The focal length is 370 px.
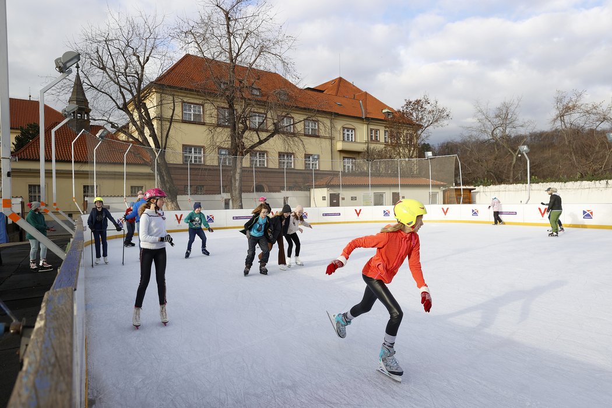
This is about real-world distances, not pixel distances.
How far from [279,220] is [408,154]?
34568mm

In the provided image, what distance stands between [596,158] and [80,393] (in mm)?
38561

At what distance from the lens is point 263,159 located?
2092cm

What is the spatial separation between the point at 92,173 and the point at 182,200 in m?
4.01

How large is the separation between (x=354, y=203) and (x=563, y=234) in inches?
423

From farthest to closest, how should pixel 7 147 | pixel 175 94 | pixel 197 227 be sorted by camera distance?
1. pixel 175 94
2. pixel 197 227
3. pixel 7 147

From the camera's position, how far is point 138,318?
443 cm

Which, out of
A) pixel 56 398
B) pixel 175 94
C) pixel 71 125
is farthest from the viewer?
pixel 71 125

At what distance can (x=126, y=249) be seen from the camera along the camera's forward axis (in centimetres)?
1147

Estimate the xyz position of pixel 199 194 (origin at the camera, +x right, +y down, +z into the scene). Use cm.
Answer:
(-524, -47, 1830)

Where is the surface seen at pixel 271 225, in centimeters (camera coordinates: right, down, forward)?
(-70, 45, 764)

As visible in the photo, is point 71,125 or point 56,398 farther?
point 71,125

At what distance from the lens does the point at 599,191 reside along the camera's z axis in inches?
1030

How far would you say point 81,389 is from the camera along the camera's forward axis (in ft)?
7.41

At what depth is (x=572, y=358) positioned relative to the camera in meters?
3.47

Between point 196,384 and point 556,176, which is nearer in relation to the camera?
point 196,384

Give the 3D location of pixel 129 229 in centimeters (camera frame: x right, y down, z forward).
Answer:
(-539, 79, 1130)

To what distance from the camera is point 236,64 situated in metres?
22.3

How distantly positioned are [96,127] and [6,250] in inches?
1407

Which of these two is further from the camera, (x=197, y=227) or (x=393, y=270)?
(x=197, y=227)

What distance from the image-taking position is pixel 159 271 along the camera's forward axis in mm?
4590

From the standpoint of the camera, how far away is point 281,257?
7992 mm

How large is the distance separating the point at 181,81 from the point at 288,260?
2659cm
